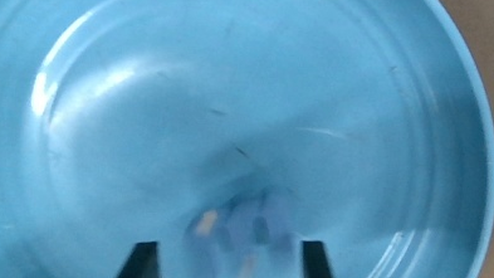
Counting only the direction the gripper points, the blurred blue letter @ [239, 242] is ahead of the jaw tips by 2.3 cm.
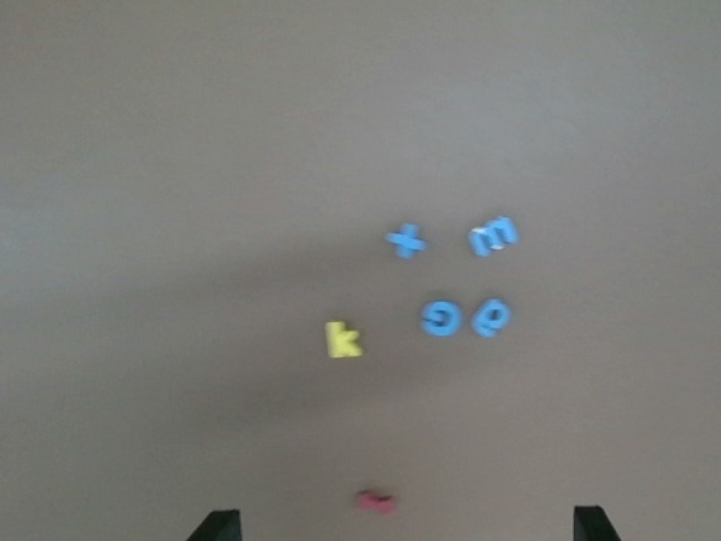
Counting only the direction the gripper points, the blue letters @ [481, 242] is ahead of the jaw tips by 34.2 cm.
